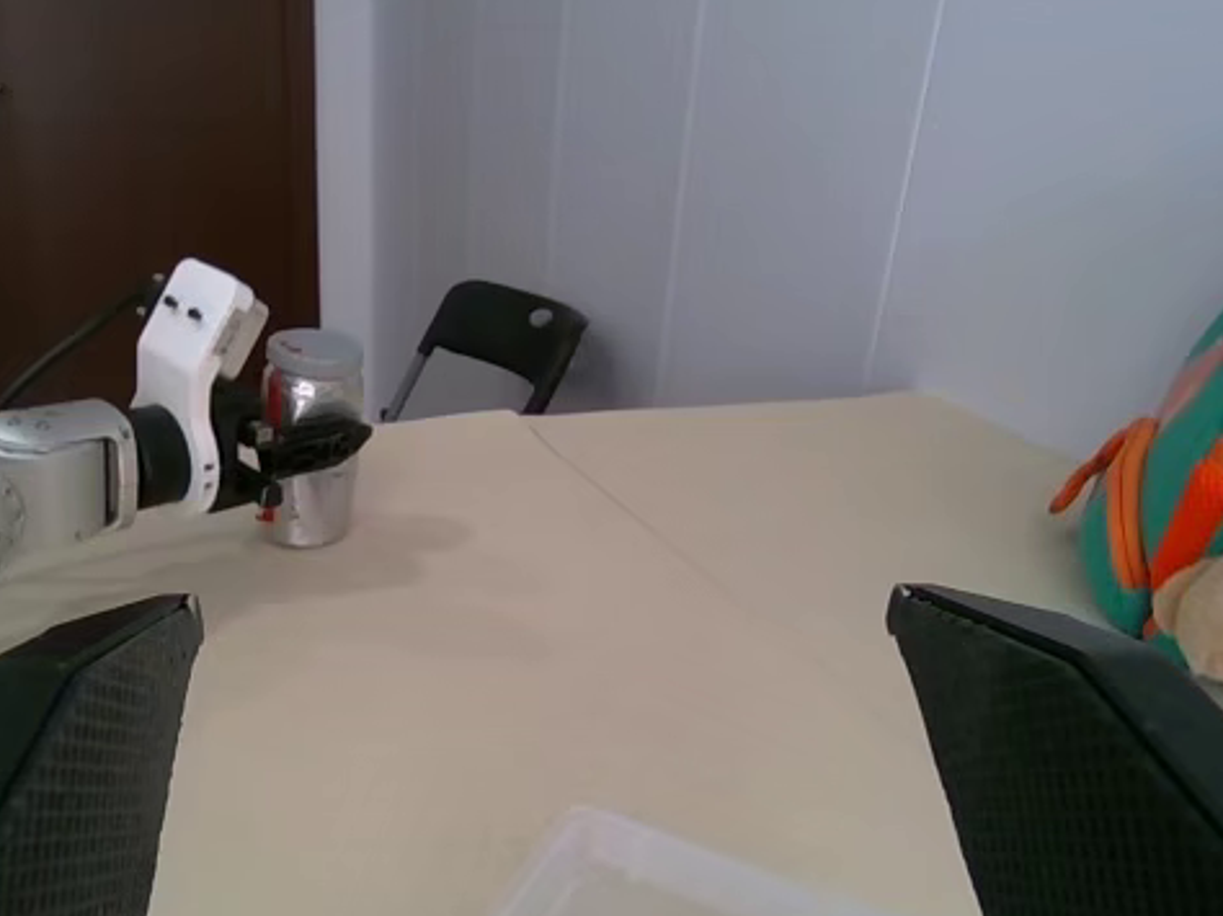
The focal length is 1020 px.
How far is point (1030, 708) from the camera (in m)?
0.078
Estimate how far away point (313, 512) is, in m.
0.540
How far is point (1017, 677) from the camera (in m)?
0.080
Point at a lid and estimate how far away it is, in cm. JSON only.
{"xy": [308, 354], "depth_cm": 51.9}
